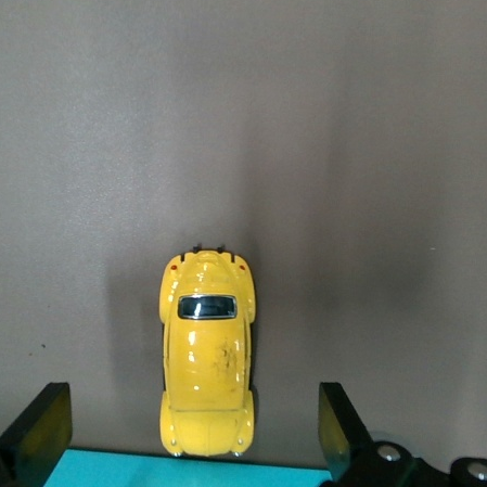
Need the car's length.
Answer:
Approximately 102 millimetres.
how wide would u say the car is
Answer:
Approximately 39 millimetres.
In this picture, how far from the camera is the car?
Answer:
Approximately 189 millimetres.
